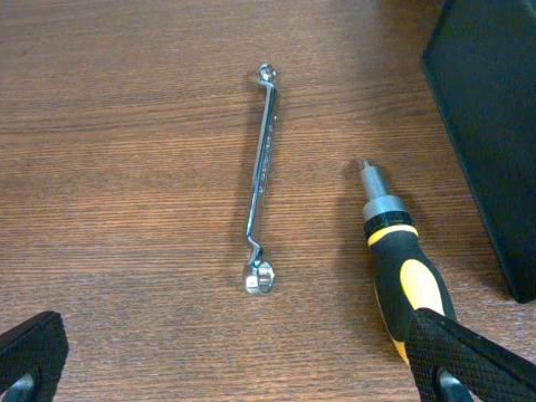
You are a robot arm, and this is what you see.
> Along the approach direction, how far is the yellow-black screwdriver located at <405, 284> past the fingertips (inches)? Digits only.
2.2
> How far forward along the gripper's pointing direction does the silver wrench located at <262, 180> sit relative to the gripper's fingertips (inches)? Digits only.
5.4
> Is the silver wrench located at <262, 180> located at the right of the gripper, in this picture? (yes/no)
Yes
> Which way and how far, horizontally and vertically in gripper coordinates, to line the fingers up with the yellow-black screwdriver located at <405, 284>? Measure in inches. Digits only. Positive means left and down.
-2.9, 1.2
